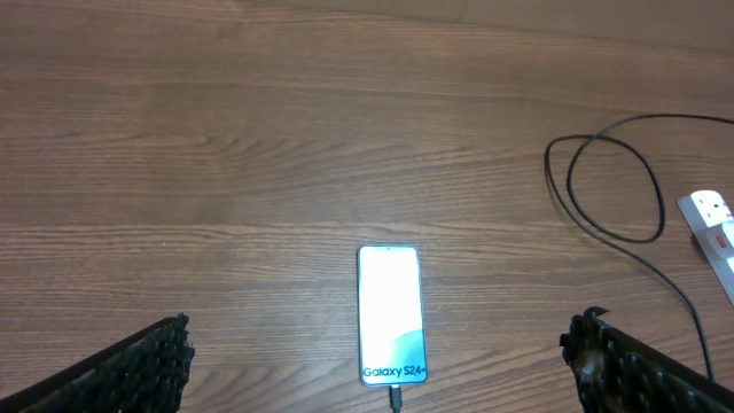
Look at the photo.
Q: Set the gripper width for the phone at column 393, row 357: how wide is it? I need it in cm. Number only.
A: 7.4
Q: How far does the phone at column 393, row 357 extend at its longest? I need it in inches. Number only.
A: 6.2
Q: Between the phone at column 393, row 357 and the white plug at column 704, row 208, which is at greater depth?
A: white plug
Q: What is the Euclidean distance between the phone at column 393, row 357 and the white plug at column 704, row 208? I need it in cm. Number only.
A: 53.2
